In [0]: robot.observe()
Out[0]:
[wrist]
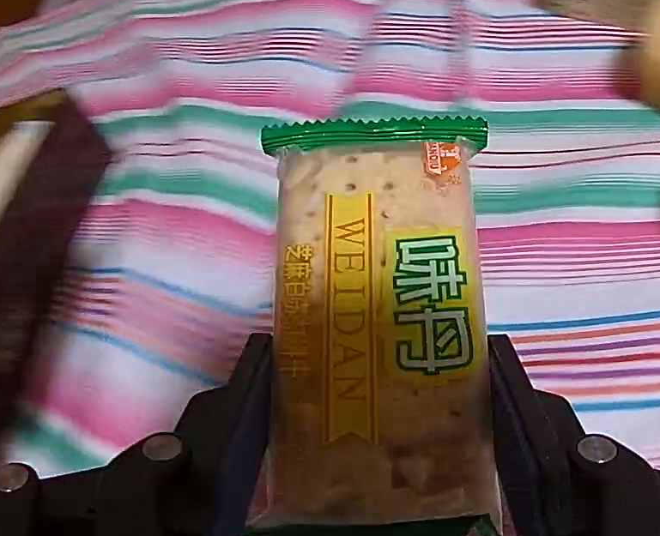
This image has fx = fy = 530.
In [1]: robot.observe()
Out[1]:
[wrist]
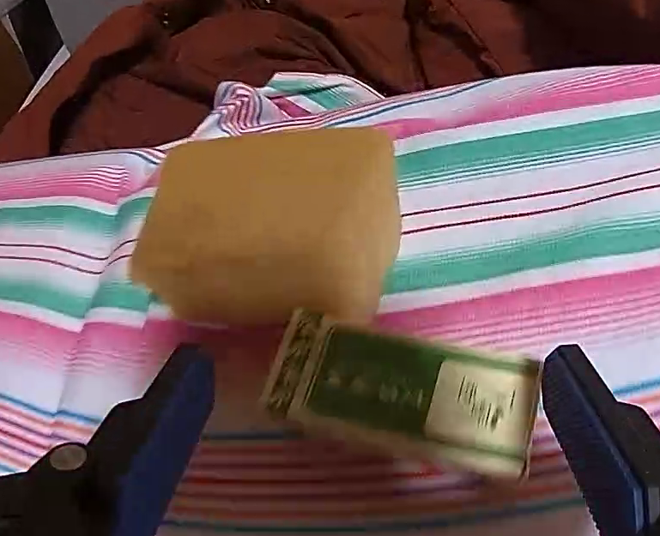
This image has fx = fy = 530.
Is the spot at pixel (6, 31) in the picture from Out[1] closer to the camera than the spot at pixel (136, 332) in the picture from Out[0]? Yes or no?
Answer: no
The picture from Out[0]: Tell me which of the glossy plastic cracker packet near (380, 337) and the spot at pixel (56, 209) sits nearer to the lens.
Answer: glossy plastic cracker packet near (380, 337)
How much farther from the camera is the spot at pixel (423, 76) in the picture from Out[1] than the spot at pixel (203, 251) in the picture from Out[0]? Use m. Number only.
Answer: 0.212
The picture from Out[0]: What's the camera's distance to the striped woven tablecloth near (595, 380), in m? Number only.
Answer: 0.148
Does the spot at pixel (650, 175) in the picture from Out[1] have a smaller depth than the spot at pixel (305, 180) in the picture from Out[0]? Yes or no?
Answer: no
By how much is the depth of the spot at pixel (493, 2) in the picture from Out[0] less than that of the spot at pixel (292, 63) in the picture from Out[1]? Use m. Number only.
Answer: 0.156
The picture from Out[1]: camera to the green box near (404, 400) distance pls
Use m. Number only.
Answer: 0.129
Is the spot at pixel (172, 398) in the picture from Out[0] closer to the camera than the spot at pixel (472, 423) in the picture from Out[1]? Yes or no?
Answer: no
